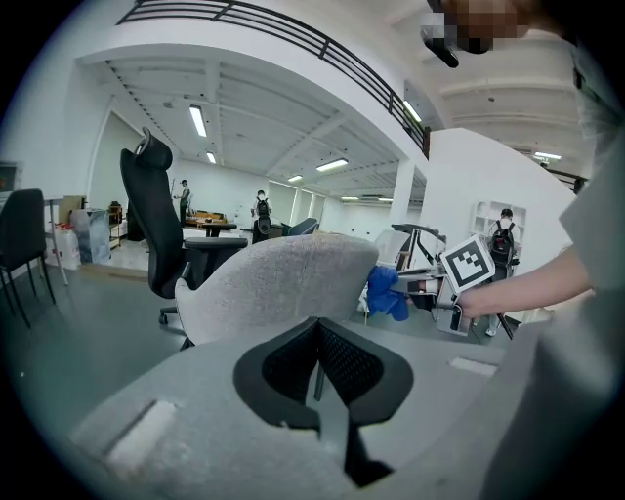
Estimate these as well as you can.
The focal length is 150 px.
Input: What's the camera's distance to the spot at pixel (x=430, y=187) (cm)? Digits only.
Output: 273.2
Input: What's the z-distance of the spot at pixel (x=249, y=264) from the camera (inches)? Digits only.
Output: 5.6
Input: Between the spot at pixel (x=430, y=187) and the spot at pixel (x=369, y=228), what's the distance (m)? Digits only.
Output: 2.760
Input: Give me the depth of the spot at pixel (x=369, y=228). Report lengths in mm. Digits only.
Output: 5360
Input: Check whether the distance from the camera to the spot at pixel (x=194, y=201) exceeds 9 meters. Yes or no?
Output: no
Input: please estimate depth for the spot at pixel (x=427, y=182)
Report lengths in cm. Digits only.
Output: 278.5
